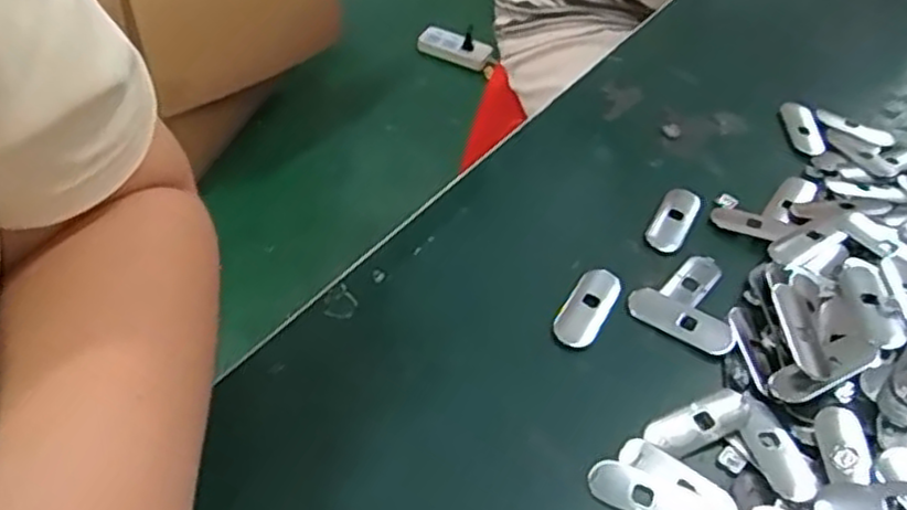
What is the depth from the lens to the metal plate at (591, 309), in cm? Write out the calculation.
Opposite edges: (609, 271), (564, 346)
Physical size across the view ≈ 4.2 cm
Size in the image = √((609 − 564)² + (346 − 271)²) = 87 px
Focal length ≈ 770 px
Distance = focal length × physical size ÷ size in the image = 770 × 4.2 ÷ 87 = 37.2 cm
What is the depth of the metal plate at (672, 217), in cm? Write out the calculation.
Opposite edges: (689, 190), (657, 251)
Physical size across the view ≈ 3.8 cm
Size in the image = √((689 − 657)² + (251 − 190)²) = 69 px
Distance = focal length × physical size ÷ size in the image = 770 × 3.8 ÷ 69 = 42.4 cm
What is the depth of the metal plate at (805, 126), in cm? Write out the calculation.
Opposite edges: (791, 102), (813, 157)
Physical size across the view ≈ 3.7 cm
Size in the image = √((813 − 791)² + (157 − 102)²) = 59 px
Distance = focal length × physical size ÷ size in the image = 770 × 3.7 ÷ 59 = 48.3 cm
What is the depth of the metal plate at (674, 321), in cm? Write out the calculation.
Opposite edges: (628, 296), (733, 346)
Physical size across the view ≈ 5.5 cm
Size in the image = √((733 − 628)² + (346 − 296)²) = 116 px
Distance = focal length × physical size ÷ size in the image = 770 × 5.5 ÷ 116 = 36.5 cm
